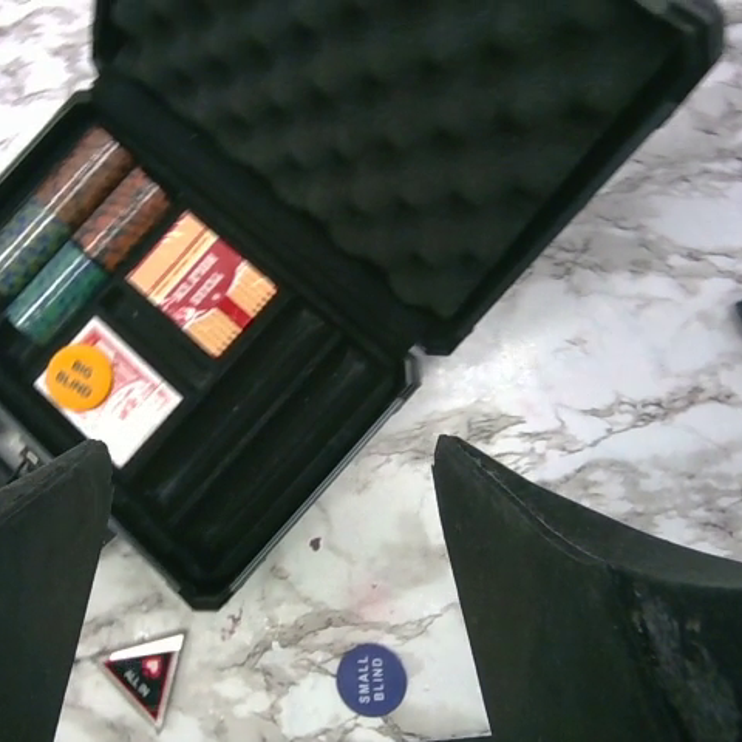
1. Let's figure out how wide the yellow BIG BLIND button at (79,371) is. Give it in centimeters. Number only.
4.9
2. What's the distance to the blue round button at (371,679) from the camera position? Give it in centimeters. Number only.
41.4
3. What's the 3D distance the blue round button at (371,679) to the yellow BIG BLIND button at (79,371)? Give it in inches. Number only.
11.6
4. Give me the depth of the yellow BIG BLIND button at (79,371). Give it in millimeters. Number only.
430
